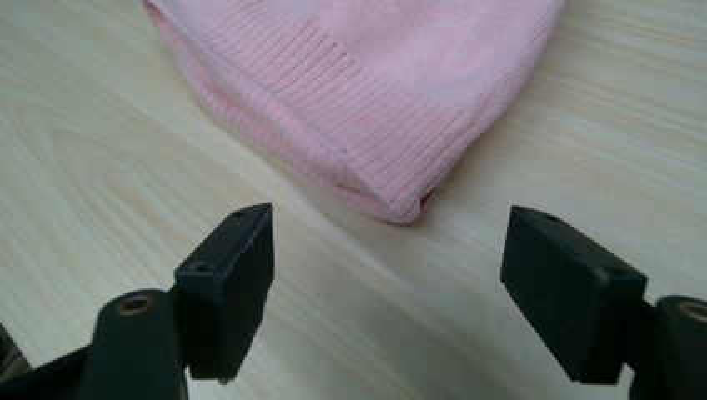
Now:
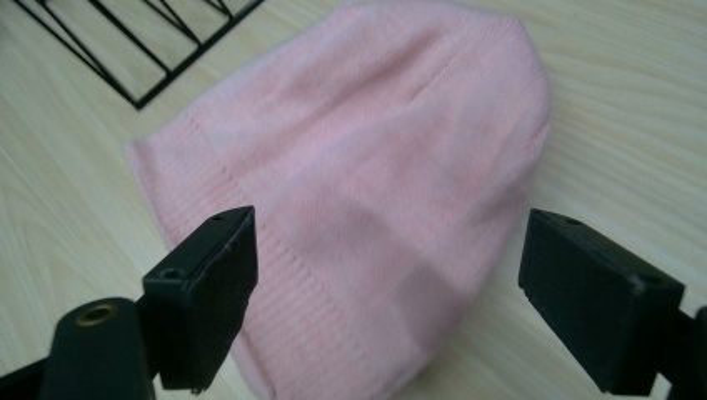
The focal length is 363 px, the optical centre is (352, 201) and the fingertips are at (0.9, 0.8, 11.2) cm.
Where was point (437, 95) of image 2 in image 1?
out of view
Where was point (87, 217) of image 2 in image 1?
[91, 88]
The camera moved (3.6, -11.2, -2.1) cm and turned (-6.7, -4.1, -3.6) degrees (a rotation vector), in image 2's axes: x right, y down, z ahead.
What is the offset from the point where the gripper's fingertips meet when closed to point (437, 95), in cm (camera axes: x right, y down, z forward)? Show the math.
In image 1: out of view, so can't triangulate
Depth by eye ≈ 17.7 cm
Right of the camera = (x − centre x) × depth ÷ focal length = (437 − 352) × 17.7 ÷ 363 = 4.1 cm
Down from the camera = (y − centre y) × depth ÷ focal length = (95 − 201) × 17.7 ÷ 363 = -5.2 cm
From the fingertips = (right, down, depth) − fingertips = (4.1, -5.2, 17.7) − (0.9, 0.8, 11.2) = (3.2, -6.0, 6.5) cm
Between the fingers? no
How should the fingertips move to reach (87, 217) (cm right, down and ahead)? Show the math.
In image 1: (91, 88)
Lens distortion: small
Corrected for the turn = (91, 88) rotated by (6.7, 4.1, 3.6) degrees = (127, 30)
Disparity in y = 30 − 217 = -187 px
Pixels from centre = 30 − 201 = -171 px
Depth = (focal length × move down − pixels from centre × move ahead) ÷ disparity = (363 × (-11.2) − (-171) × (-2.1)) ÷ (-187) = (-4065.6 − 359.1) ÷ (-187) = -4424.7 ÷ (-187) = 23.7 cm
Right of the camera ≈ -17.5 cm
Down from the camera ≈ 1.1 cm
From the fingertips = (right, down, depth) − fingertips = (-17.5, 1.1, 23.7) − (0.9, 0.8, 11.2) = (-18.4, 0.3, 12.5) cm
Between the fingers? no
